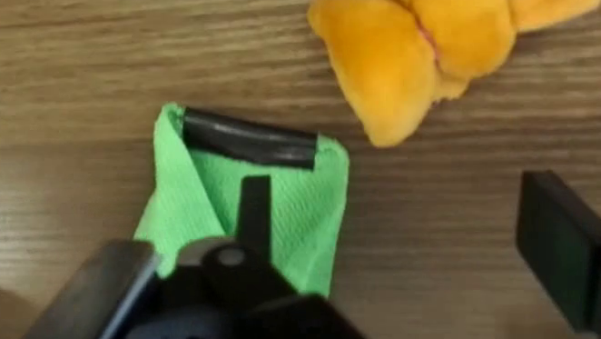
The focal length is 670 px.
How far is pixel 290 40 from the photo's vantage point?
244 mm

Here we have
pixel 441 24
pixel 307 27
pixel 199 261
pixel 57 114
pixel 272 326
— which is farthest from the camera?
pixel 57 114

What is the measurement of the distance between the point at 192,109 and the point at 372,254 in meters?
0.089

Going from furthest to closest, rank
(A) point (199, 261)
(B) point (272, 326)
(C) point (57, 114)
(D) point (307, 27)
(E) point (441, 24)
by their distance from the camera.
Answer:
1. (C) point (57, 114)
2. (D) point (307, 27)
3. (E) point (441, 24)
4. (A) point (199, 261)
5. (B) point (272, 326)

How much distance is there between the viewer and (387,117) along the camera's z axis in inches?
8.65

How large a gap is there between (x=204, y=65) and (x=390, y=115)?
76 millimetres

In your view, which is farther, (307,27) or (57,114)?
(57,114)

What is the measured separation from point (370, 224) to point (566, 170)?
7.4 centimetres

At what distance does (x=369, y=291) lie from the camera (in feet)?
0.866

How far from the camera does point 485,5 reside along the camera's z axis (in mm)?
217

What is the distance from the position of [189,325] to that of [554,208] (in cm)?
8.2

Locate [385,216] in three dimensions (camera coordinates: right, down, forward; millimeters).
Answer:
(32, 18, 256)

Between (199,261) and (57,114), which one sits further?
(57,114)

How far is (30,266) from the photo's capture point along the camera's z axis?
28.5 cm

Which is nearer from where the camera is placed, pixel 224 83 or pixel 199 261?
pixel 199 261

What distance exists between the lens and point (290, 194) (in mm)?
251

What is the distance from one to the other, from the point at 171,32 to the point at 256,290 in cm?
16.3

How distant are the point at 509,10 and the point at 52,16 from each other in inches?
6.67

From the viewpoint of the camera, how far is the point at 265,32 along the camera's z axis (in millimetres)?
244

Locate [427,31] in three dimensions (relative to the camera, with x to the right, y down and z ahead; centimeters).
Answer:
(4.2, -4.6, 22.0)

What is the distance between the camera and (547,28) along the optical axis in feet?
0.754

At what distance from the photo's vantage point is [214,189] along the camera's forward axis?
25.6 centimetres

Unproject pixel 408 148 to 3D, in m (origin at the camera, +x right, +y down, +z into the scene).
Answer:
(0.040, -0.008, 0.248)
